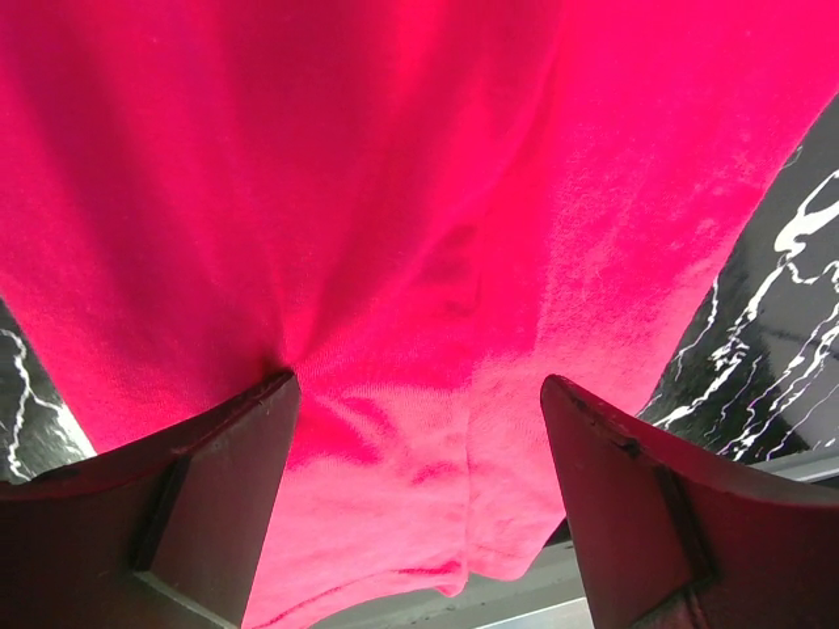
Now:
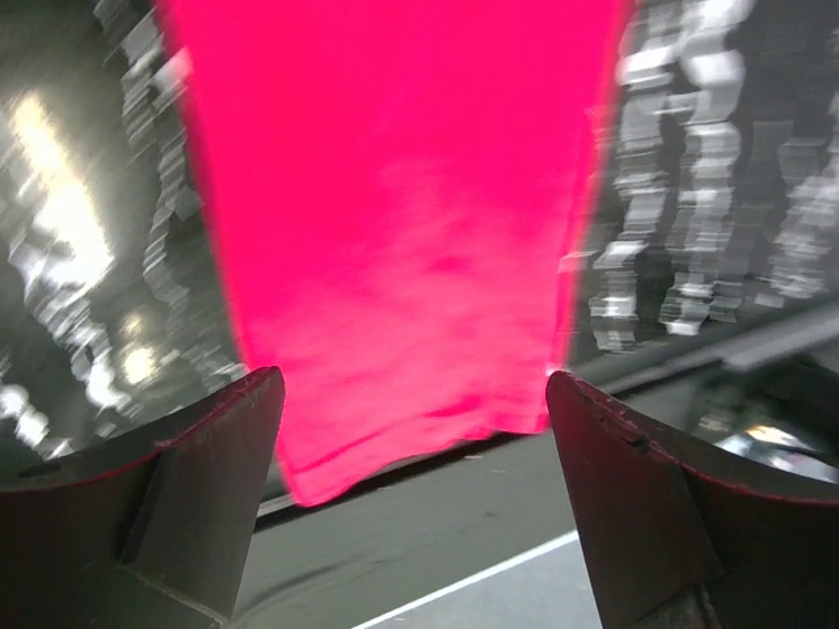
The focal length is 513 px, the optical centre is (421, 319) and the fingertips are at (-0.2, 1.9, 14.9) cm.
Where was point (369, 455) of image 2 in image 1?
[323, 606]
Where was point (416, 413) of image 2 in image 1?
[385, 569]
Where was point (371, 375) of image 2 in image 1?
[333, 553]
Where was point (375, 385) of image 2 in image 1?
[337, 561]
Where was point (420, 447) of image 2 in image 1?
[385, 592]
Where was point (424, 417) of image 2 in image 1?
[394, 572]
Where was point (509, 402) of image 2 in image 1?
[497, 557]
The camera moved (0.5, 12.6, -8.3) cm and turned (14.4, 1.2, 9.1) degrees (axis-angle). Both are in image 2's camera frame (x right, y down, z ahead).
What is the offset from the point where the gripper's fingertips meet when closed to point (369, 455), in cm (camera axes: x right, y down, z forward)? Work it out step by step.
Same point in image 1: (323, 606)
Lens distortion: small
Without the rotation = (323, 606) rotated by (-14.4, -1.2, -9.1) degrees = (358, 826)
Parallax in y = 826 - 455 = 371 px
Pixels from centre = 826 - 319 = 507 px
Depth = (focal length · move down - pixels from centre · move ahead) / parallax = (513 · 12.6 - 507 · (-8.3)) / 371 = (6463.8 - (-4208.1)) / 371 = 10671.9 / 371 = 28.8 cm
Right of the camera = (x - centre x) · depth / focal length = (369 - 421) · 28.8 / 513 = -2.9 cm
Down from the camera = (y - centre y) · depth / focal length = (455 - 319) · 28.8 / 513 = 7.6 cm
Offset = (right, down, depth) - fingertips = (-2.9, 7.6, 28.8) - (-0.2, 1.9, 14.9) = (-2.7, 5.7, 13.9) cm
Between the fingers? no
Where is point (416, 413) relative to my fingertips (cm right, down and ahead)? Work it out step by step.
Same point in image 1: (385, 569)
Lens distortion: small
Without the rotation = (385, 569) rotated by (-14.4, -1.2, -9.1) degrees = (426, 759)
Parallax in y = 759 - 413 = 346 px
Pixels from centre = 759 - 319 = 440 px
Depth = (focal length · move down - pixels from centre · move ahead) / parallax = (513 · 12.6 - 440 · (-8.3)) / 346 = (6463.8 - (-3652)) / 346 = 10115.8 / 346 = 29.2 cm
Right of the camera = (x - centre x) · depth / focal length = (416 - 421) · 29.2 / 513 = -0.3 cm
Down from the camera = (y - centre y) · depth / focal length = (413 - 319) · 29.2 / 513 = 5.4 cm
Offset = (right, down, depth) - fingertips = (-0.3, 5.4, 29.2) - (-0.2, 1.9, 14.9) = (-0.1, 3.5, 14.3) cm
Between the fingers? no
